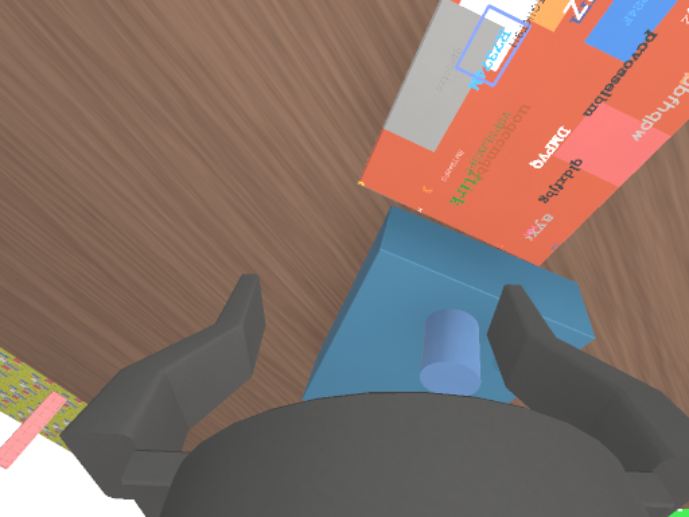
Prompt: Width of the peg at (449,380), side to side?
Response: About 28 mm

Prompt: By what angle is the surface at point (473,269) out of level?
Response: About 90 degrees

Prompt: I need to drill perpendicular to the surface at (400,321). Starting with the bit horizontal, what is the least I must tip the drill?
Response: About 90 degrees

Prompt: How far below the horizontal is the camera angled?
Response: About 49 degrees

